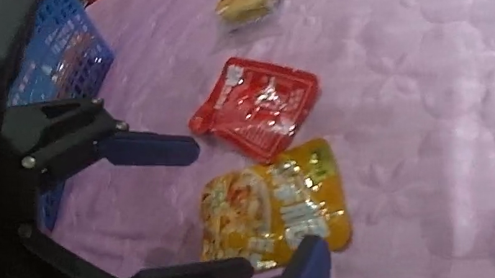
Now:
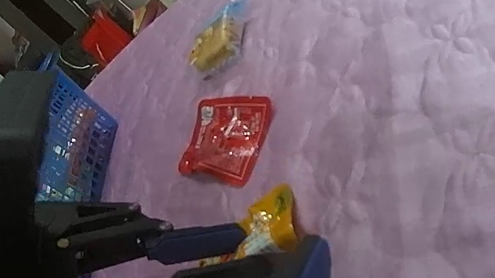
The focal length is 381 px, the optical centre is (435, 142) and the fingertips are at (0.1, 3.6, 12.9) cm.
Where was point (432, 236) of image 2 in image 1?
[484, 243]
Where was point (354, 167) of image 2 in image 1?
[404, 161]
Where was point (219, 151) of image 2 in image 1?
[245, 120]
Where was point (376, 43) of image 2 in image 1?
[436, 41]
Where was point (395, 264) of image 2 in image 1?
[441, 264]
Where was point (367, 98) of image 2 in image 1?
[424, 94]
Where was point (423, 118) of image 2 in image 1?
[484, 127]
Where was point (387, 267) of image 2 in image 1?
[432, 266]
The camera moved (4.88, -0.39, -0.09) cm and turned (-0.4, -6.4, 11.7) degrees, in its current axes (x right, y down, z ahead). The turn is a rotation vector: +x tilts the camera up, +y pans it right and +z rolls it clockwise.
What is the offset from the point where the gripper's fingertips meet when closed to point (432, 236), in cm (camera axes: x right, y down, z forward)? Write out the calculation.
Match in image 1: (484, 243)
Lens distortion: small
With the camera's turn undone = (484, 243) rotated by (0.4, 6.4, -11.7) degrees = (548, 226)
Parallax in x = 548 - 432 = 116 px
Pixels from centre = 548 - 435 = 113 px
Depth = (focal length * move right - pixels from centre * move ahead) / parallax = (381 * 4.88 - 113 * (-0.09)) / 116 = (1859.28 - (-10.17)) / 116 = 1869.45 / 116 = 16.1 cm
Right of the camera = (x - centre x) * depth / focal length = (432 - 435) * 16.1 / 381 = -0.1 cm
Down from the camera = (y - centre y) * depth / focal length = (236 - 142) * 16.1 / 381 = 4.0 cm
From the fingertips = (right, down, depth) - fingertips = (-0.1, 4.0, 16.1) - (0.1, 3.6, 12.9) = (-0.2, 0.4, 3.2) cm
Between the fingers? no
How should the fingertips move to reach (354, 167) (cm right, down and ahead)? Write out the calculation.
Match in image 1: (404, 161)
Lens distortion: small
With the camera's turn undone = (404, 161) rotated by (0.4, 6.4, -11.7) degrees = (451, 160)
Parallax in x = 451 - 354 = 97 px
Pixels from centre = 451 - 435 = 16 px
Depth = (focal length * move right - pixels from centre * move ahead) / parallax = (381 * 4.88 - 16 * (-0.09)) / 97 = (1859.28 - (-1.44)) / 97 = 1860.72 / 97 = 19.2 cm
Right of the camera = (x - centre x) * depth / focal length = (354 - 435) * 19.2 / 381 = -4.1 cm
Down from the camera = (y - centre y) * depth / focal length = (167 - 142) * 19.2 / 381 = 1.3 cm
From the fingertips = (right, down, depth) - fingertips = (-4.1, 1.3, 19.2) - (0.1, 3.6, 12.9) = (-4.2, -2.3, 6.3) cm
Between the fingers? no
